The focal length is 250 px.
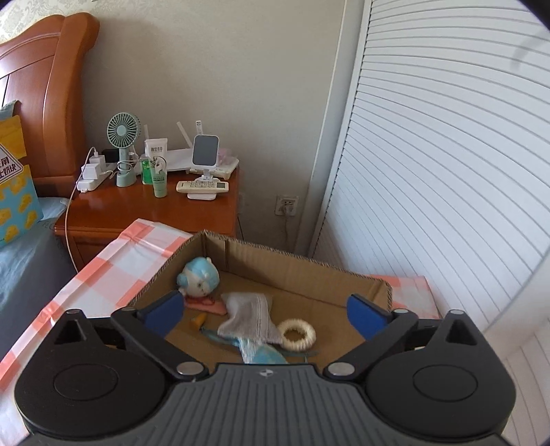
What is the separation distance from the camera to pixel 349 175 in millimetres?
756

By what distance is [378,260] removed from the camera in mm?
575

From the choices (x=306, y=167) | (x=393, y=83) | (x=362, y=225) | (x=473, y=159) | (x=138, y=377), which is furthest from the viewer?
(x=306, y=167)

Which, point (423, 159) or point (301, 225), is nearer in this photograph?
point (423, 159)

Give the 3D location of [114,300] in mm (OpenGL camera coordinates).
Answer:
(-211, -89, -303)

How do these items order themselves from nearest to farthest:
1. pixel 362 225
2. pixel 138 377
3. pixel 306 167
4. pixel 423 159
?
pixel 138 377 → pixel 423 159 → pixel 362 225 → pixel 306 167

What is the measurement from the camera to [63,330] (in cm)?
6.3

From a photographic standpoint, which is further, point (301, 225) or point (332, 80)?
point (301, 225)

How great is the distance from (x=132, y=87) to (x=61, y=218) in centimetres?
47.9

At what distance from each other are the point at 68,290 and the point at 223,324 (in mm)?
255

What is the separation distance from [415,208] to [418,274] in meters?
0.129

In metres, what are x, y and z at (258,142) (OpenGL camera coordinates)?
(-0.025, 0.320, -0.840)

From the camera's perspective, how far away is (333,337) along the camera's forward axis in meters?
0.286

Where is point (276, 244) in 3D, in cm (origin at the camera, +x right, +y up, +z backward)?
(4.7, -3.8, -111.9)

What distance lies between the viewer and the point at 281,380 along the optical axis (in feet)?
0.175

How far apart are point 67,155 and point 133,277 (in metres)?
0.540

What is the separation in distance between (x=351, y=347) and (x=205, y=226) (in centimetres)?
39.5

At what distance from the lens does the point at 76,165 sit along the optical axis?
0.604 m

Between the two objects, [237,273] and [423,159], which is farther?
[423,159]

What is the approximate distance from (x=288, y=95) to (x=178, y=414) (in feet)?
2.836

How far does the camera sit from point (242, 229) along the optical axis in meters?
1.067

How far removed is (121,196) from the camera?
24.13 inches

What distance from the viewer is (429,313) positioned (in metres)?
0.334
